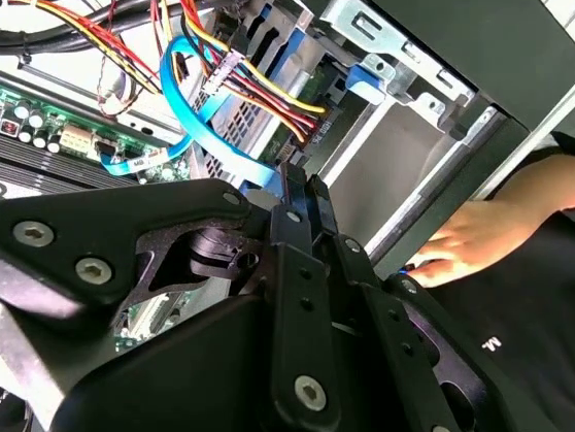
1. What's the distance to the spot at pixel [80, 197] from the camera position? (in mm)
82
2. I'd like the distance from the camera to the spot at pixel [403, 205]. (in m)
0.213
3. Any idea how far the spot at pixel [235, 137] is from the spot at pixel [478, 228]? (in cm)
35.1
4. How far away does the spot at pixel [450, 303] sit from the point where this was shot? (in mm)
757
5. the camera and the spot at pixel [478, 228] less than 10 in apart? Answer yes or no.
no
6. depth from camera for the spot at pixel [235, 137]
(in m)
0.215
